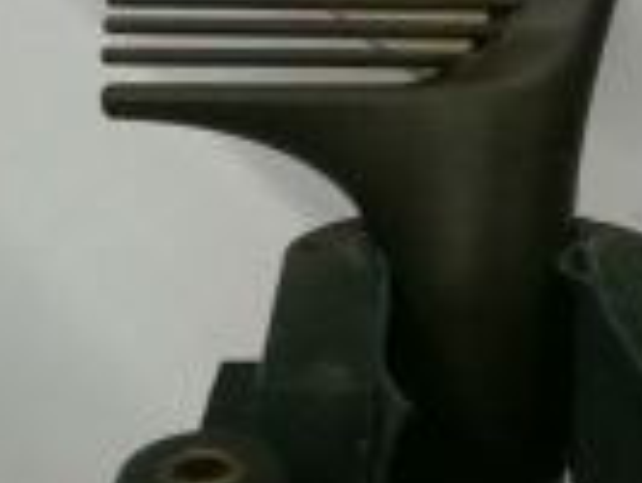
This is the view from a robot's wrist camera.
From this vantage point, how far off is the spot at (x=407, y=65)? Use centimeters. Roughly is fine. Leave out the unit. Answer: 10
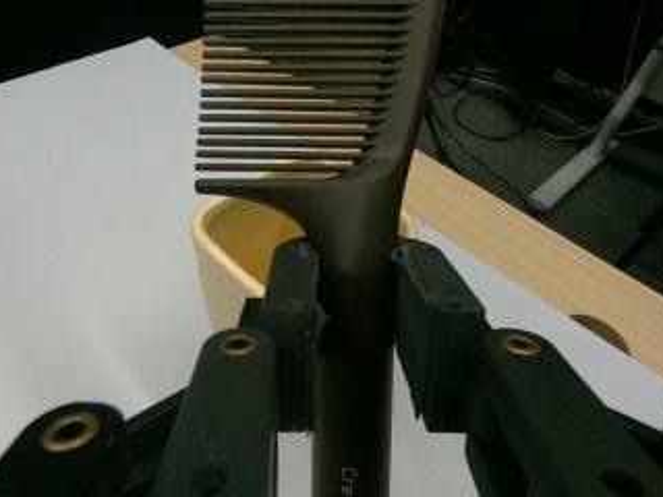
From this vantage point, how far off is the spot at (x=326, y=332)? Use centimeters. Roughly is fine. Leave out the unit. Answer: 10
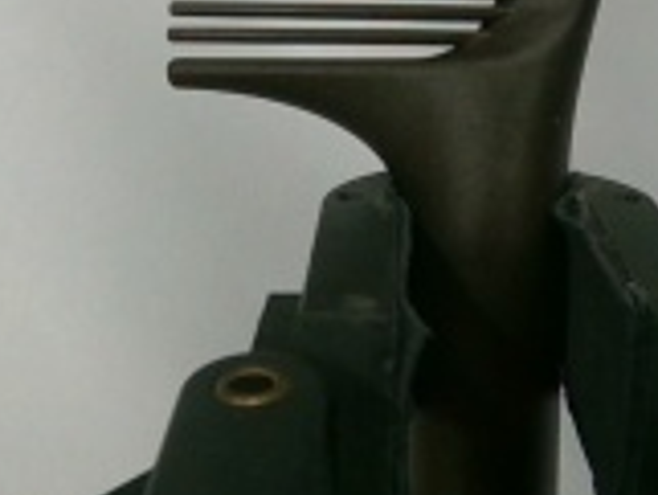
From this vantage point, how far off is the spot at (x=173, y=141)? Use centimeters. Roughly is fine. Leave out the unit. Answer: 20
